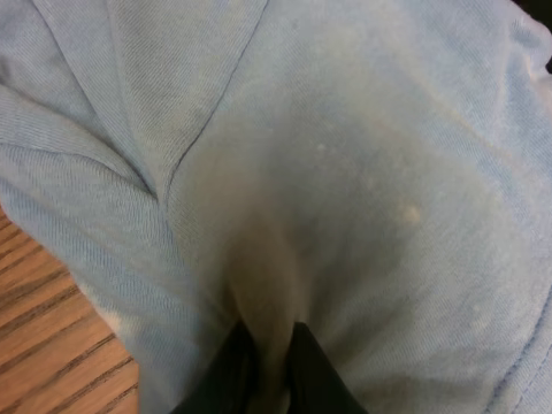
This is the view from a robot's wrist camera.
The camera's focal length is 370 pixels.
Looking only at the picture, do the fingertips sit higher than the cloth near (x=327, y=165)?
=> No
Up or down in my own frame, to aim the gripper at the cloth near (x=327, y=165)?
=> Up
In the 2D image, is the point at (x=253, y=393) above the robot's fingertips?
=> No
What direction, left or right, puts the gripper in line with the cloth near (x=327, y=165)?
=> Right
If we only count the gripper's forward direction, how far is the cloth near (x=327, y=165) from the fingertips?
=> 3.7 cm
